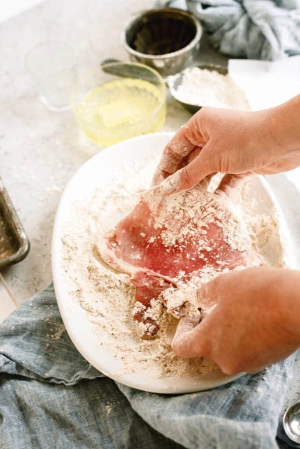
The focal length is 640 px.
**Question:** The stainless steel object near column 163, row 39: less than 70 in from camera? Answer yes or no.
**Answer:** Yes.

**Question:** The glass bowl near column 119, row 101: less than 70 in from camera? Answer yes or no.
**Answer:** Yes.

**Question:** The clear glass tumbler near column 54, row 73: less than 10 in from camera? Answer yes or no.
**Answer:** No.

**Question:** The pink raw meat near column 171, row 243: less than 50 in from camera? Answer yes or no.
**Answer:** Yes.

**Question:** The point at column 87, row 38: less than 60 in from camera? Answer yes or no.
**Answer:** Yes.

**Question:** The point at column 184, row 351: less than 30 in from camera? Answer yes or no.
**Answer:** Yes.

